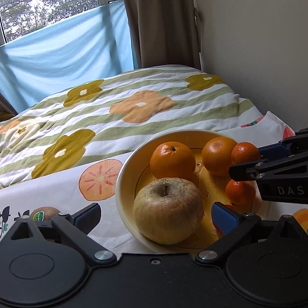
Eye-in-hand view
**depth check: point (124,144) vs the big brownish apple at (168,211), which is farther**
point (124,144)

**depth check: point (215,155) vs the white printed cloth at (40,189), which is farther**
the white printed cloth at (40,189)

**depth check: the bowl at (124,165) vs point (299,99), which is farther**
point (299,99)

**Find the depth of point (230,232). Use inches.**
3.0 in

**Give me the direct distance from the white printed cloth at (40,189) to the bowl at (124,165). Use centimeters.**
17.8 cm

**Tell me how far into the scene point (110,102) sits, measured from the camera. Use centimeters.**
85.5 cm

